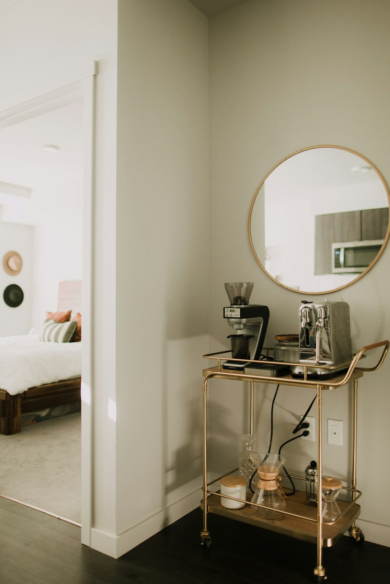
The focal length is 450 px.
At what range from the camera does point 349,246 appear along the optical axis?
6.90 ft

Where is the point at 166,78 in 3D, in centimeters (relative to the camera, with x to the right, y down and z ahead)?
(-15, -109, 231)

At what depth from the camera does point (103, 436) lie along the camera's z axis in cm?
201

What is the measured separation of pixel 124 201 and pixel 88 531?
1.48 meters

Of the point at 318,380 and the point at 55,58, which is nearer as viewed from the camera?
the point at 318,380

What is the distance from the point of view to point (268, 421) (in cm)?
237

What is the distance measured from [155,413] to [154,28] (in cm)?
189

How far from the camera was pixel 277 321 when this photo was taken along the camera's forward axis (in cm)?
233

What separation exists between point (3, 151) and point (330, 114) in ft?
13.1

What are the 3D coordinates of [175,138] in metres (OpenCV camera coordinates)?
(-0.10, -0.80, 2.37)

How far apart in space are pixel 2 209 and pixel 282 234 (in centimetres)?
605

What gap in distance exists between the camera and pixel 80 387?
4561mm

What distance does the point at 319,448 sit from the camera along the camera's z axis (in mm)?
1673

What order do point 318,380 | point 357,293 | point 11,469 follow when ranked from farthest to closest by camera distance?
point 11,469 → point 357,293 → point 318,380

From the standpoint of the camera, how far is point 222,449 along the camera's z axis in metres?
2.54

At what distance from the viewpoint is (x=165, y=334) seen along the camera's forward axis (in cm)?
227

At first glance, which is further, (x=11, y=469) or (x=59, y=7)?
(x=11, y=469)

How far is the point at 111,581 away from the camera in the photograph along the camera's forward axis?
1.75m

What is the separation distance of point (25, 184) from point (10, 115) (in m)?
4.24

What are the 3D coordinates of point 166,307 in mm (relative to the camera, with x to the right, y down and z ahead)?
(-141, 76, 2284)

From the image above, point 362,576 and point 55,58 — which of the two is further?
point 55,58

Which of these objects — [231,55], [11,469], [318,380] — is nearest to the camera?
[318,380]

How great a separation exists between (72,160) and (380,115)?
13.4 ft
